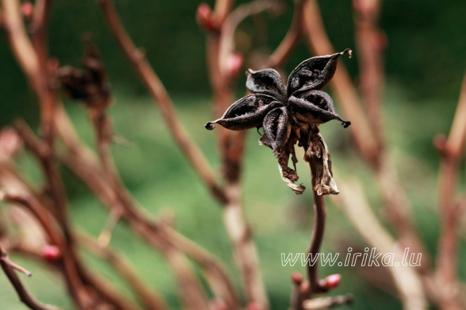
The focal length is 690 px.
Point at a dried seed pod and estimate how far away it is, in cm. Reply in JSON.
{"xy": [290, 117], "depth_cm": 33.8}
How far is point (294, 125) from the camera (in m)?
0.338
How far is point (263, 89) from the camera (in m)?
0.356
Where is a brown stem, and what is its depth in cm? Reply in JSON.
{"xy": [315, 233], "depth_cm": 37.2}
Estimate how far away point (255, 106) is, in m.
0.348
